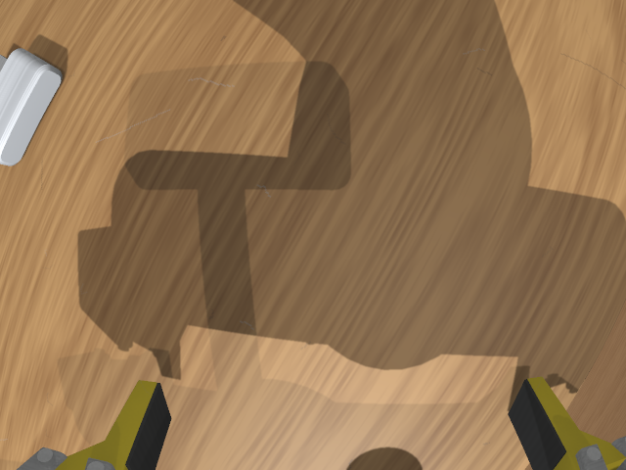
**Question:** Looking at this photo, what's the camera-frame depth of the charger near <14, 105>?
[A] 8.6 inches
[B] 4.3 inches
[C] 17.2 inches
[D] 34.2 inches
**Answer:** [B] 4.3 inches

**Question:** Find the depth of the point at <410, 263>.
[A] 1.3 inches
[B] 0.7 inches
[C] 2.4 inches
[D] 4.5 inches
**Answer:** [D] 4.5 inches

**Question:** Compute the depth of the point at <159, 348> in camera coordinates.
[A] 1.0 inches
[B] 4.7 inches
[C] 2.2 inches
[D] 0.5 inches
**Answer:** [B] 4.7 inches

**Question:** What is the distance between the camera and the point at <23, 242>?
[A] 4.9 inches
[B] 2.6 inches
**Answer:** [A] 4.9 inches

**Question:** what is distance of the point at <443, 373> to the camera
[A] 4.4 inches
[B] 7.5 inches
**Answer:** [A] 4.4 inches

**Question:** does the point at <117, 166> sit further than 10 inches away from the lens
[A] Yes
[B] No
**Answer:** [B] No

